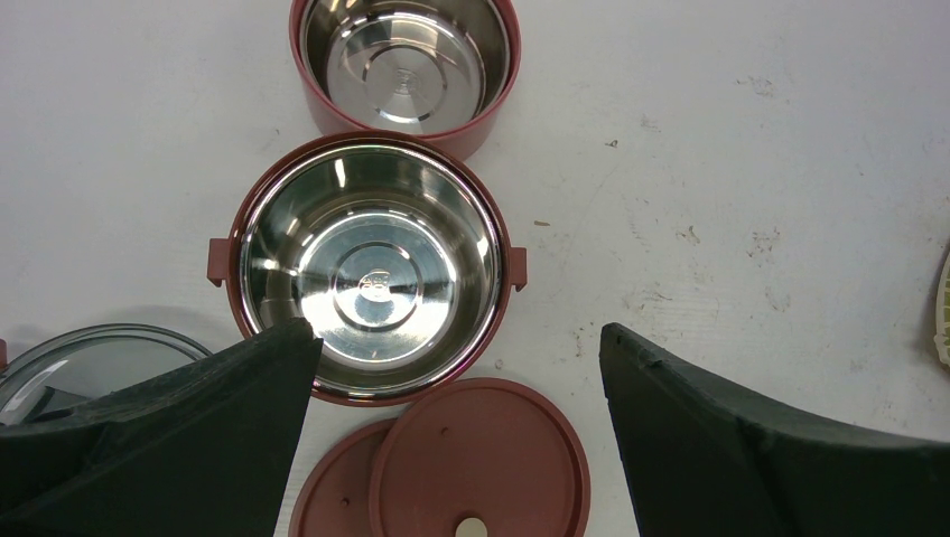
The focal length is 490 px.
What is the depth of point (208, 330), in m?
0.317
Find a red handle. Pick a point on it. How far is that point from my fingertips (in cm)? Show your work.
Where the fingertips would meet: pixel (455, 329), depth ≈ 14.9 cm
Red handle: pixel (219, 245), depth ≈ 23.5 cm
Ahead = object depth - fingertip depth = 23.5 - 14.9 = 8.6 cm
Right of the fingertips ≈ -11.8 cm
Down from the fingertips ≈ -3.1 cm
Distance = √(ahead² + right² + down²) = √(8.6² + (-11.8)² + (-3.1)²) = 14.9 cm
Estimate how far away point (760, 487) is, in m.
0.065
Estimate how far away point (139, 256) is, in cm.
31.7
